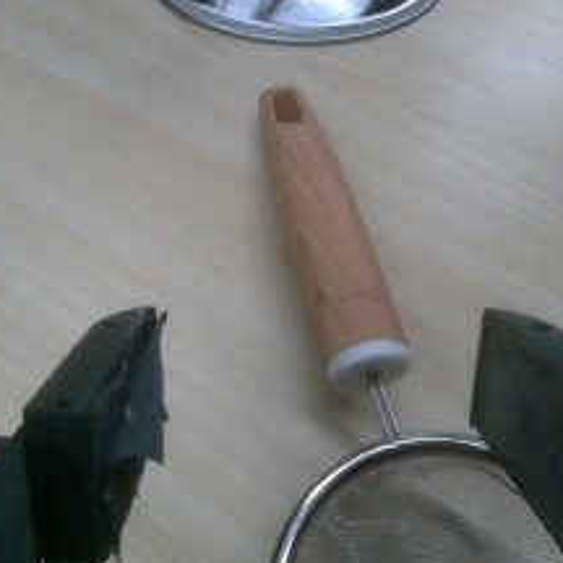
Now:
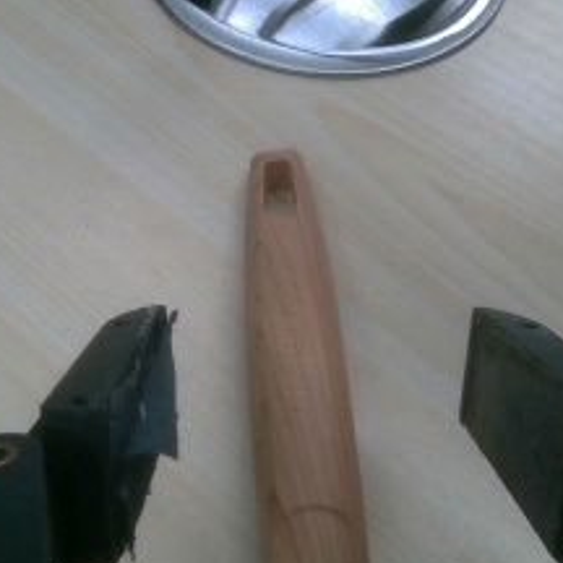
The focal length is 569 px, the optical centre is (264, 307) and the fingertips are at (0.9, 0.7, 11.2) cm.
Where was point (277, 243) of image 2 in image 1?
[292, 138]
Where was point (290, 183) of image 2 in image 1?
[296, 107]
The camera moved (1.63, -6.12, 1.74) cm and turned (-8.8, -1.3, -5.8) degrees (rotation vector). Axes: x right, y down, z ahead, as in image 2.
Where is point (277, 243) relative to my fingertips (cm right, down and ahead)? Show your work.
In image 1: (292, 138)
Lens distortion: small
With the camera's turn undone = (292, 138) rotated by (8.8, 1.3, 5.8) degrees = (330, 42)
Shift in y = 42 − 243 = -201 px
Pixels from centre = 42 − 307 = -265 px
Depth = (focal length × move down − pixels from centre × move ahead) / shift = (569 × (-6.12) − (-265) × 1.74) / (-201) = (-3482.28 − (-461.1)) / (-201) = -3021.18 / (-201) = 15.0 cm
Right of the camera = (x − centre x) × depth / focal length = (277 − 264) × 15.0 / 569 = 0.3 cm
Down from the camera = (y − centre y) × depth / focal length = (243 − 307) × 15.0 / 569 = -1.7 cm
From the fingertips = (right, down, depth) − fingertips = (0.3, -1.7, 15.0) − (0.9, 0.7, 11.2) = (-0.6, -2.4, 3.8) cm
Between the fingers? no
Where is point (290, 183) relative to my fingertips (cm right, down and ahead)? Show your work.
In image 1: (296, 107)
Lens distortion: small
With the camera's turn undone = (296, 107) rotated by (8.8, 1.3, 5.8) degrees = (338, 7)
Shift in y = 7 − 183 = -176 px
Pixels from centre = 7 − 307 = -300 px
Depth = (focal length × move down − pixels from centre × move ahead) / shift = (569 × (-6.12) − (-300) × 1.74) / (-176) = (-3482.28 − (-522)) / (-176) = -2960.28 / (-176) = 16.8 cm
Right of the camera = (x − centre x) × depth / focal length = (290 − 264) × 16.8 / 569 = 0.8 cm
Down from the camera = (y − centre y) × depth / focal length = (183 − 307) × 16.8 / 569 = -3.7 cm
From the fingertips = (right, down, depth) − fingertips = (0.8, -3.7, 16.8) − (0.9, 0.7, 11.2) = (-0.1, -4.4, 5.6) cm
Between the fingers? no
